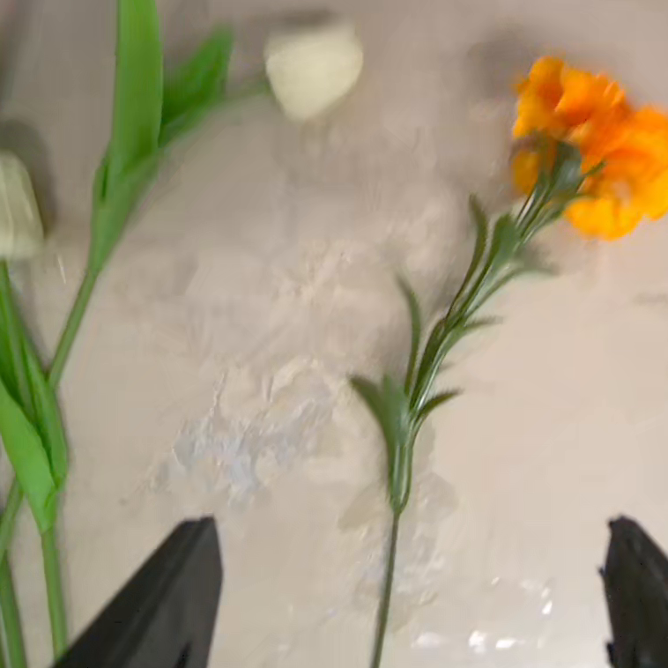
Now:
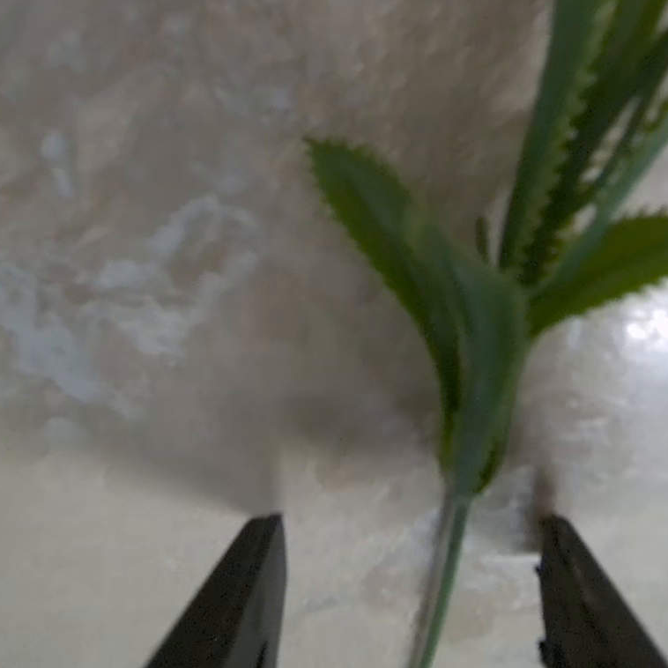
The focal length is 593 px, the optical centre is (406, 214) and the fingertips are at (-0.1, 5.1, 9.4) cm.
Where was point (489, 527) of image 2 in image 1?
[408, 548]
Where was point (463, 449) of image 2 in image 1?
[397, 491]
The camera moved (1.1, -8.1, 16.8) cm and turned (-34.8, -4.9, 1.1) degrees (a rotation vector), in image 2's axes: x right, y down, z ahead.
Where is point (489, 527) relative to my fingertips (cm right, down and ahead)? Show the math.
Same point in image 1: (408, 548)
Lens distortion: small
Without the rotation = (408, 548) rotated by (34.8, 4.9, -1.1) degrees = (459, 158)
Parallax in y = 158 - 527 = -369 px
Pixels from centre = 158 - 214 = -56 px
Depth = (focal length * move down - pixels from centre * move ahead) / parallax = (593 * (-8.1) - (-56) * 16.8) / (-369) = (-4803.3 - (-940.8)) / (-369) = -3862.5 / (-369) = 10.5 cm
Right of the camera ~ 1.5 cm
Down from the camera ~ 5.2 cm
Offset = (right, down, depth) - fingertips = (1.5, 5.2, 10.5) - (-0.1, 5.1, 9.4) = (1.6, 0.1, 1.1) cm
Between the fingers? maybe
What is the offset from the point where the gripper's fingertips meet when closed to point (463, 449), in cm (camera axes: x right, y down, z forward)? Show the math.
Same point in image 1: (397, 491)
Lens distortion: small, but non-square pixels can throw off triangulation
Estimated depth ~ 8.4 cm
Right of the camera ~ 0.8 cm
Down from the camera ~ 3.1 cm
Offset = (right, down, depth) - fingertips = (0.8, 3.1, 8.4) - (-0.1, 5.1, 9.4) = (0.9, -2.0, -1.0) cm
Between the fingers? no
